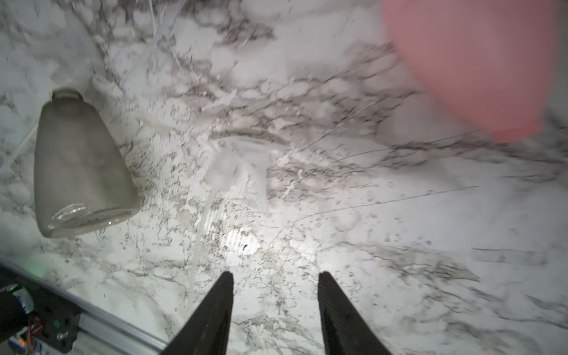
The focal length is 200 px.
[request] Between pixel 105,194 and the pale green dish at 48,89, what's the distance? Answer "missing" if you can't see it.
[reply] missing
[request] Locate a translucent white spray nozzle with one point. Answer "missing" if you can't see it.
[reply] 237,163
